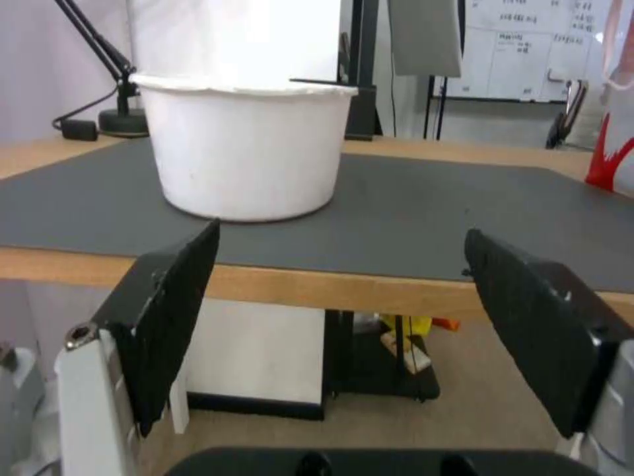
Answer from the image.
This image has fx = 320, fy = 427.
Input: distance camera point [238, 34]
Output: 32 inches
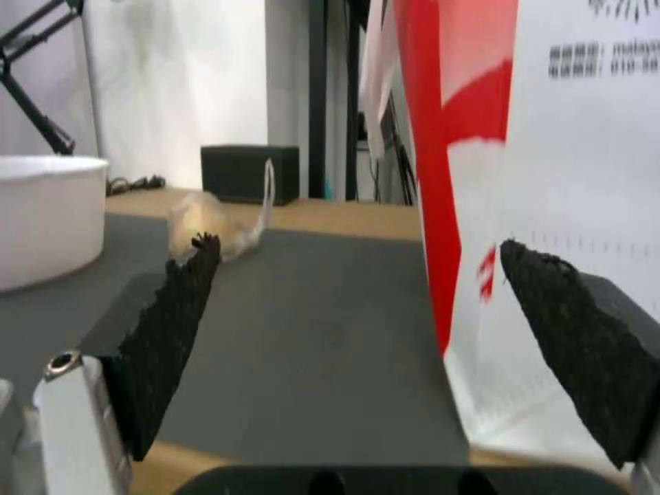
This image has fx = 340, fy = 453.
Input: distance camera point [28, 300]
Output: 14 inches
